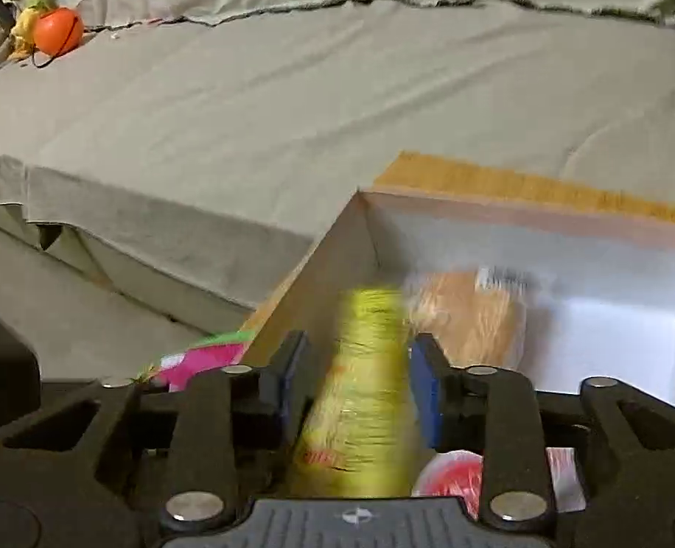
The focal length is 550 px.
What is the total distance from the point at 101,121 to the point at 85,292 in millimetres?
510

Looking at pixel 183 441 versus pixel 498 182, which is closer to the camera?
pixel 183 441

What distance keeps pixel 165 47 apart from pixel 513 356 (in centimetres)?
112.5

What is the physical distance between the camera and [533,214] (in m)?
0.269

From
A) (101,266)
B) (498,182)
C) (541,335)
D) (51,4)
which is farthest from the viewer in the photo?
(51,4)

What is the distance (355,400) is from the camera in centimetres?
24.3

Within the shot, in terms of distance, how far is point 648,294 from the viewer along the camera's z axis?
268mm

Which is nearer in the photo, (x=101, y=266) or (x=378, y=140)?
(x=378, y=140)

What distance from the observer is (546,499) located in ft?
0.194

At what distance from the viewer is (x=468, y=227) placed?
0.963ft

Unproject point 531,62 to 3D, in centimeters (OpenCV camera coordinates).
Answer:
(25.5, -27.3, 64.9)

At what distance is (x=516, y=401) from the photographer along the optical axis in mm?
85

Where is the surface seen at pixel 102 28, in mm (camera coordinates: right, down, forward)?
(-726, -726, 1437)

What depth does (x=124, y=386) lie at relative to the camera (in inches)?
3.51

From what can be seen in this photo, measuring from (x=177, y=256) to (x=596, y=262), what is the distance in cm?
62.9

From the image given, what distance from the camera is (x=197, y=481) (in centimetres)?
6.5

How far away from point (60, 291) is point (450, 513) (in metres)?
1.418

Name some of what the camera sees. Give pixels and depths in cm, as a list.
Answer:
- yellow packet (361, 404): 24.2 cm
